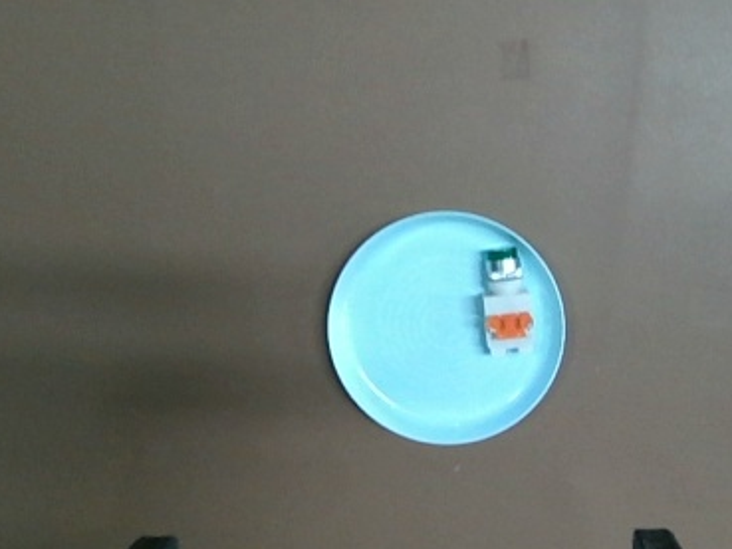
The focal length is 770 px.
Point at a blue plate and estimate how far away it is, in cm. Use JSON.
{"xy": [409, 355], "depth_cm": 61.2}
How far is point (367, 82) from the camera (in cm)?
58.9
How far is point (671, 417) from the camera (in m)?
0.618
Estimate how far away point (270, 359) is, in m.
0.619
